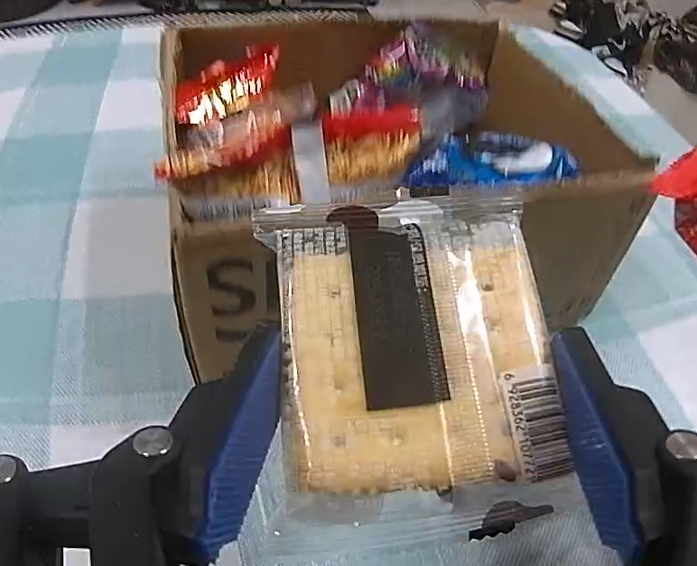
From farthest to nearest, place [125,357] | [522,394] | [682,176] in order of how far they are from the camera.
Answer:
[125,357]
[682,176]
[522,394]

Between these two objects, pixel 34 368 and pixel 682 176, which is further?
pixel 34 368

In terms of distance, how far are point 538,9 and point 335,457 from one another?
2.273 metres

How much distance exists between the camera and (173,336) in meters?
0.269

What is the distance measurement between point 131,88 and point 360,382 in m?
0.390

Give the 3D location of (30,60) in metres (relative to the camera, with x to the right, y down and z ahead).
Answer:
(-0.309, -0.193, 0.436)

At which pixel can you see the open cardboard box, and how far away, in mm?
(580, 249), 230 mm

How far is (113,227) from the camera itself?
1.028 feet

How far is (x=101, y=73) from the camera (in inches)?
16.81

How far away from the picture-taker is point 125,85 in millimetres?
419

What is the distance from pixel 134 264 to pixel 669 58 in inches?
52.95

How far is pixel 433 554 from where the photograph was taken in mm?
208

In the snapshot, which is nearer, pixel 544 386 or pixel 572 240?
pixel 544 386

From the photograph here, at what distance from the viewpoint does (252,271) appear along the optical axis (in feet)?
0.583

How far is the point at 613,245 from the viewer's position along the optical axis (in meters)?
0.240

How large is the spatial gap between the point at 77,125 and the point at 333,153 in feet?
0.960

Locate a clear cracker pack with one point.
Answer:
(414, 348)

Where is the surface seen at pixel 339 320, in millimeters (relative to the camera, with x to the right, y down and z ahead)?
(-2, 8, 126)

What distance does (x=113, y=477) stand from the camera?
0.240ft
